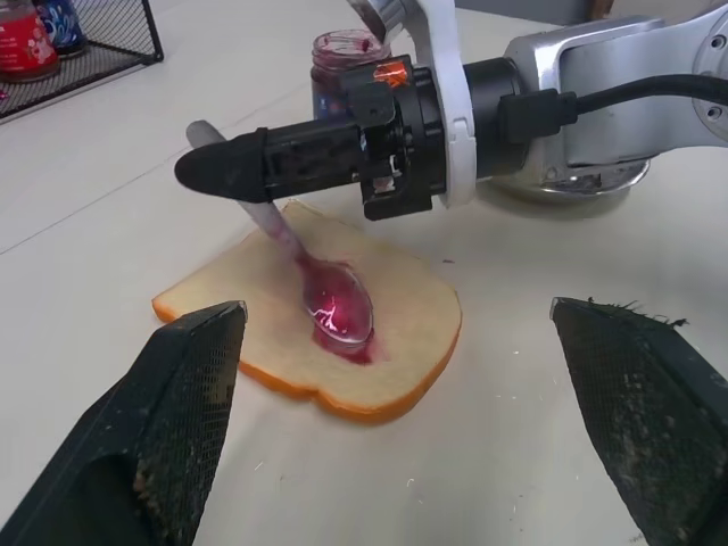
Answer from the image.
From the lens, the slim silver spoon located at (x=297, y=259) is about 22.0 centimetres away.
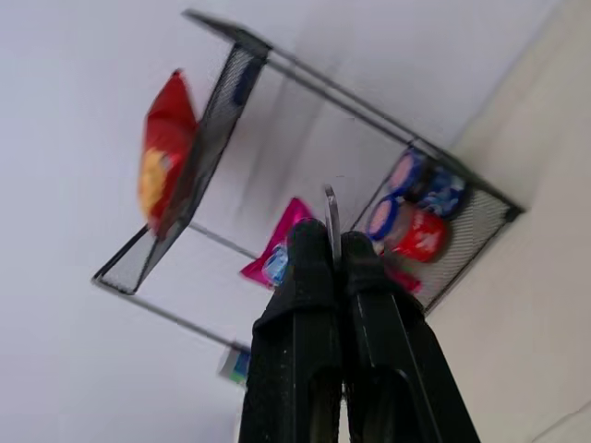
From the lens, the rack located at (x=305, y=157) is about 55.1 centimetres away.
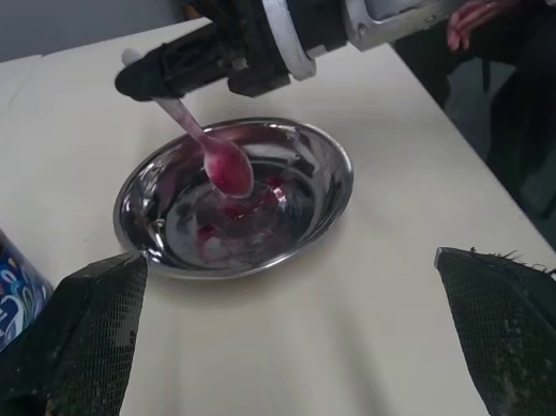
From the lens, the round steel plate located at (x=334, y=170) is about 23.9 centimetres away.
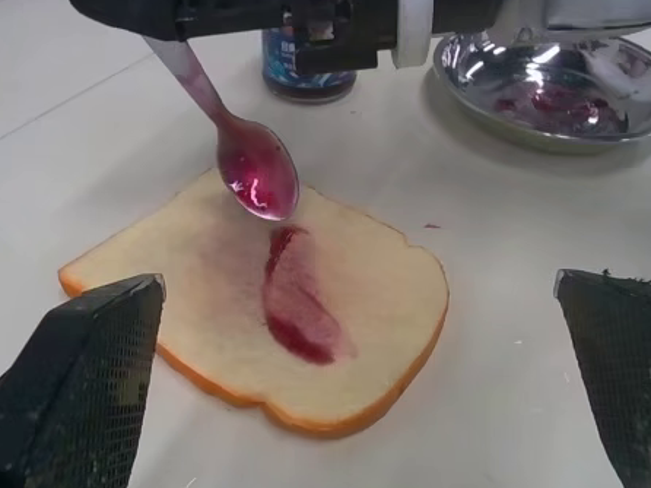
From the lens, the spoon located at (x=187, y=67) is about 20.3 centimetres away.
